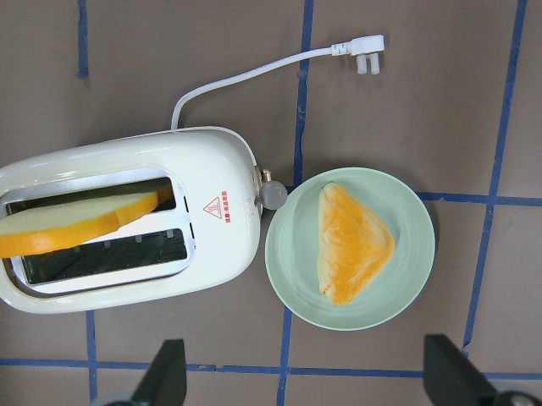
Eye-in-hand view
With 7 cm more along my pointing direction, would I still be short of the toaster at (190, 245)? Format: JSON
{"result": true}
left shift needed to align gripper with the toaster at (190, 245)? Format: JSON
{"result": true}
